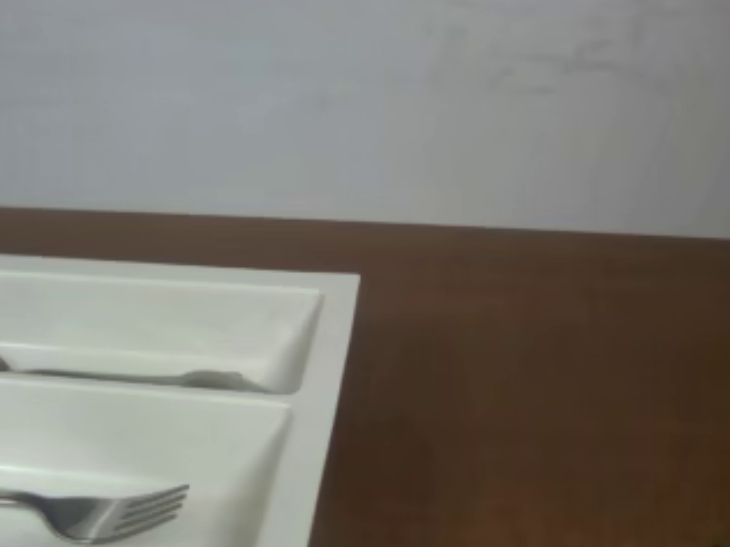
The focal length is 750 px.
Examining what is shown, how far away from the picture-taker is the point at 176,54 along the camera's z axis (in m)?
0.58

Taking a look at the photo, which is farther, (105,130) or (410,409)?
(105,130)

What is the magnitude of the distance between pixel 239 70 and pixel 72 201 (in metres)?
0.19

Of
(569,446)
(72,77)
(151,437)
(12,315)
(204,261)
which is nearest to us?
(151,437)

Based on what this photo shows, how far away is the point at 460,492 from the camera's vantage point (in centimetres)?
34.8

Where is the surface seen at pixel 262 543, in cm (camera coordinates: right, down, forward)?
(-3.5, 9.2, 25.1)

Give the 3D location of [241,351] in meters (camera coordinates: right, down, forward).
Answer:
(-0.072, 0.046, 0.430)

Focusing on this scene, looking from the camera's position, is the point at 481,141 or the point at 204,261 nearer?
the point at 204,261

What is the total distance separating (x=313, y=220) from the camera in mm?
632

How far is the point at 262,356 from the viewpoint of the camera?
428 millimetres

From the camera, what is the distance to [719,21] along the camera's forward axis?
55.0 cm

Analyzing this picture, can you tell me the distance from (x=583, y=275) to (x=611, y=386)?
0.14m

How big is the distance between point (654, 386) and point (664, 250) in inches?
7.92

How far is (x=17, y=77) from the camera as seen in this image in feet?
1.94

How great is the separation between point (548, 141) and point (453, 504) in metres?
0.34

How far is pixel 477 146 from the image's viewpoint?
59.9 cm

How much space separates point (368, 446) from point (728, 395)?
0.21 m

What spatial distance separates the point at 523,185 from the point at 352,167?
0.14m

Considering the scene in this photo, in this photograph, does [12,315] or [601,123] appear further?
[601,123]

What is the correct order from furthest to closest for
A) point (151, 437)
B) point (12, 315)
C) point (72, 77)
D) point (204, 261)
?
point (72, 77)
point (204, 261)
point (12, 315)
point (151, 437)

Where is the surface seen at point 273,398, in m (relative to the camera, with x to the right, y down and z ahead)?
(-0.041, 0.055, 0.329)

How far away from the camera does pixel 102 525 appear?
12.48 inches

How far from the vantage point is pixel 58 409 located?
1.110ft
